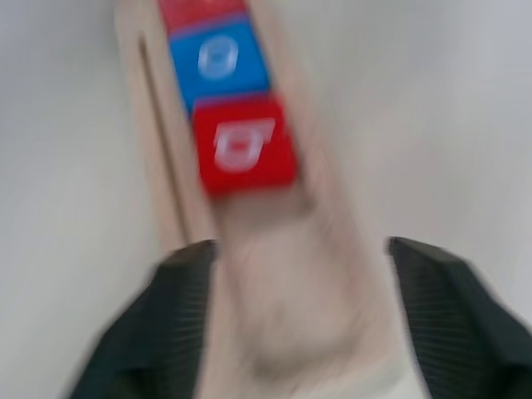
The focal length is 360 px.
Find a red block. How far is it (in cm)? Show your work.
Pixel: (245, 145)
Endpoints: (197, 151), (290, 138)
Size in the image = √((290 − 197)² + (151 − 138)²) = 94 px
Real size ≈ 3.1 cm
Distance from the camera = focal length × real size / size in the image = 360 × 3.1 / 94 = 11.9 cm
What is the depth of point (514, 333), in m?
0.063
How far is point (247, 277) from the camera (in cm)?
11.9
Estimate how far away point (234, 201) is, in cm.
12.6
